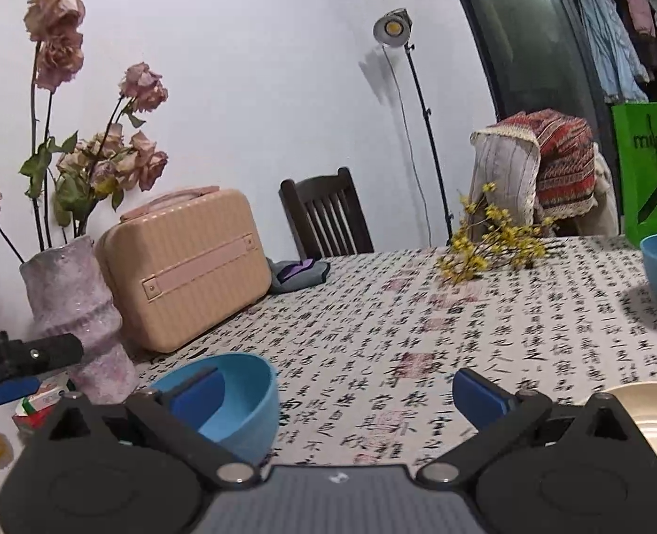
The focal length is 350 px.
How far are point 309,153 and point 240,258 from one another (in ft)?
2.314

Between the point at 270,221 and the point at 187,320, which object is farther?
the point at 270,221

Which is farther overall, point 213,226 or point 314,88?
point 314,88

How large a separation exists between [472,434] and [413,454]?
0.052 metres

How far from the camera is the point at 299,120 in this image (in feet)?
4.017

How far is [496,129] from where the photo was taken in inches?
44.60

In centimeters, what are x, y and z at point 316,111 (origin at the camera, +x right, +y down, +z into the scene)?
(-5.4, -63.4, 132.2)

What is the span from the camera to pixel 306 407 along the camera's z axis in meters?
0.350

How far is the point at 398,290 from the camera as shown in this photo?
2.001ft

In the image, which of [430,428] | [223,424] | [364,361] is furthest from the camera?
[364,361]

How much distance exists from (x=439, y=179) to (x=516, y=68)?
3.007 ft

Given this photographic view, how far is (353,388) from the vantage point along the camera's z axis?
365mm

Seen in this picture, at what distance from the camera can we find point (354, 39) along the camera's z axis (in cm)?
170.1

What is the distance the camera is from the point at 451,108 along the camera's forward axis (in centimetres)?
181.1

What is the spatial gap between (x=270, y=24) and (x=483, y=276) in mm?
1216

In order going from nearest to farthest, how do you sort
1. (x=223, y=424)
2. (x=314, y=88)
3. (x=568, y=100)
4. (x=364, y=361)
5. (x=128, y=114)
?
1. (x=223, y=424)
2. (x=364, y=361)
3. (x=128, y=114)
4. (x=314, y=88)
5. (x=568, y=100)

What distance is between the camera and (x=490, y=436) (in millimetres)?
64

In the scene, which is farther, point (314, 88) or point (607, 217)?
point (314, 88)

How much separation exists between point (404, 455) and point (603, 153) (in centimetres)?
224.1

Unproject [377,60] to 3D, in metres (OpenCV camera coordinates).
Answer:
(0.291, -1.296, 1.903)

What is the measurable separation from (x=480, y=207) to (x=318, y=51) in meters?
0.995

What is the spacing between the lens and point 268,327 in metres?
0.596

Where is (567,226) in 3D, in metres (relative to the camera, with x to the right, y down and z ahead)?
(0.893, -0.167, 1.088)
